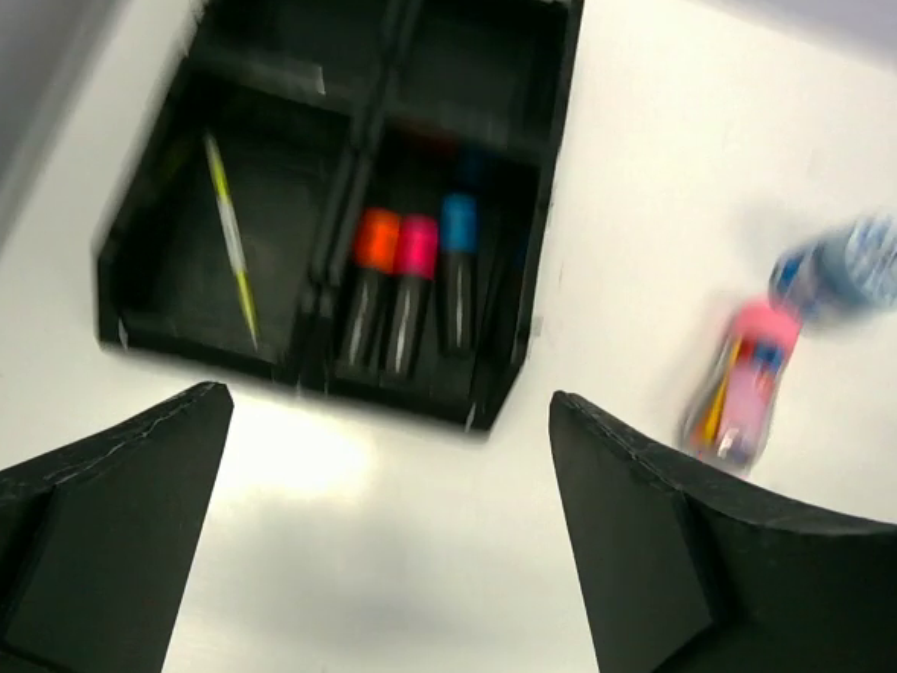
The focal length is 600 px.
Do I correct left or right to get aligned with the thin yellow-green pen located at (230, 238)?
left

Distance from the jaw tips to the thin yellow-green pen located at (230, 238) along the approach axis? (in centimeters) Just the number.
22.5

